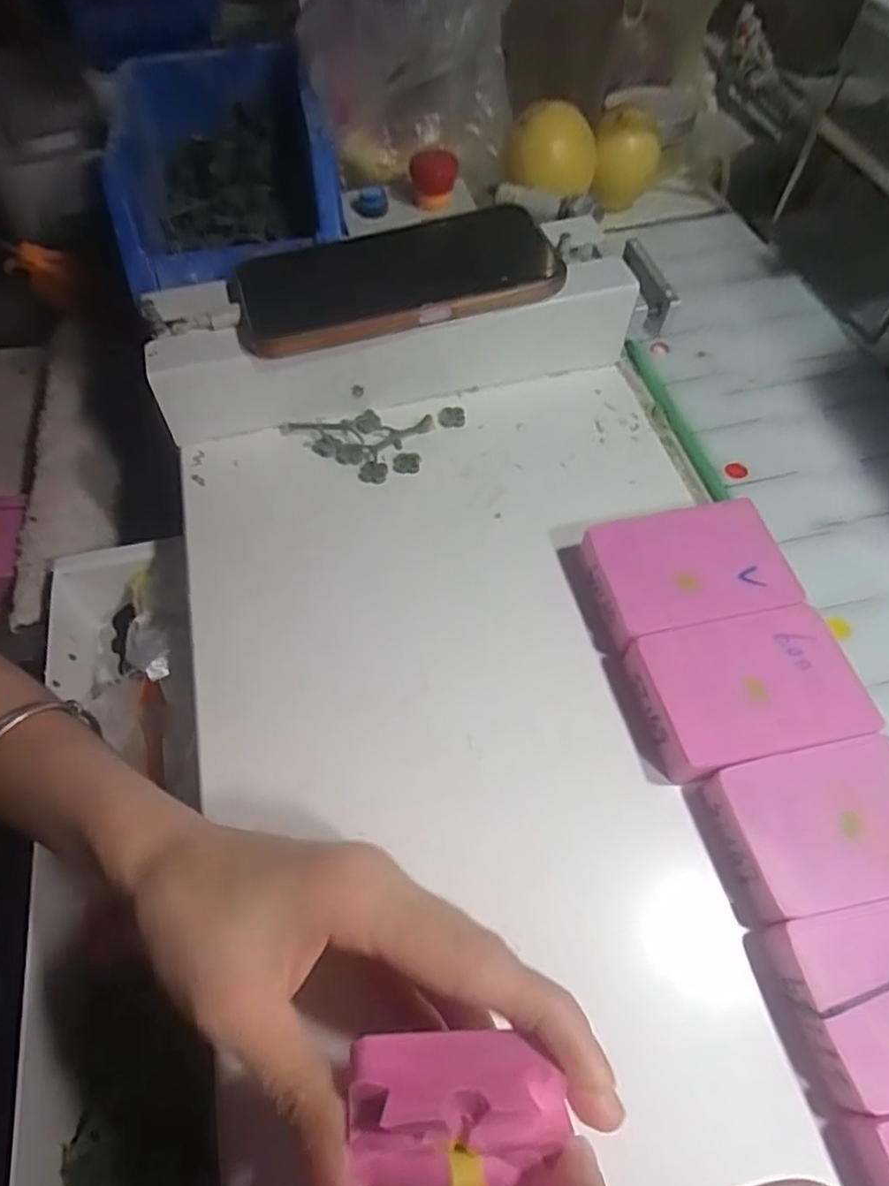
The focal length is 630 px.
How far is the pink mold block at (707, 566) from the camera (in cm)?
27.4
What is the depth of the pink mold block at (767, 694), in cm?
24.9
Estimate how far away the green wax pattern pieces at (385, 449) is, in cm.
33.7
